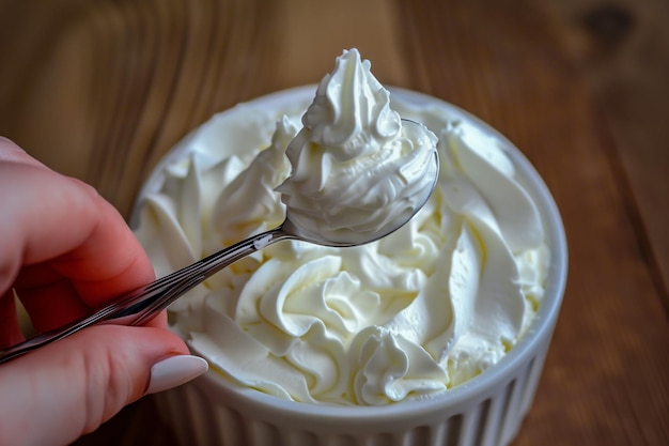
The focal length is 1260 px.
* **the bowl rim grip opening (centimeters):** 10.6
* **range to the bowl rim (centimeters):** 29.9
